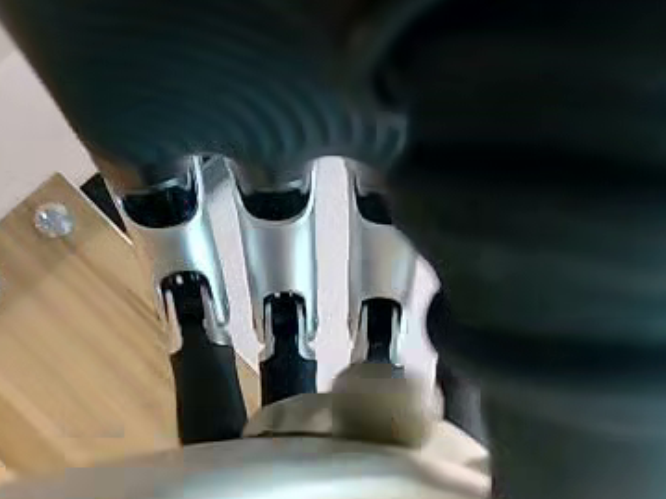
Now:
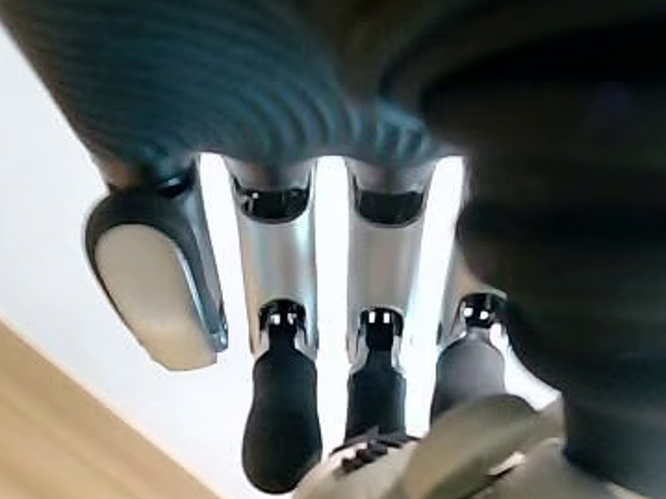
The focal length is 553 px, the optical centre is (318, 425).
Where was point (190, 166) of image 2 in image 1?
on the gripper
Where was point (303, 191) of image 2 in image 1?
on the gripper
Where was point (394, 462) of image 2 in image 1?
moved
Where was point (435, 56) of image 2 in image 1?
on the gripper
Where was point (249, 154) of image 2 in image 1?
on the gripper
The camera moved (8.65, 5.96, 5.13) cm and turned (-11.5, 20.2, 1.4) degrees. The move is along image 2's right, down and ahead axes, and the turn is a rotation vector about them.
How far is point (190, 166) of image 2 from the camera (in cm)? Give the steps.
In image 1: it moves with the camera, so can't triangulate
Estimated depth ≈ 8.2 cm
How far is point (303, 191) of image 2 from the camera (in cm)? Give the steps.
In image 1: it moves with the camera, so can't triangulate
Estimated depth ≈ 11.2 cm
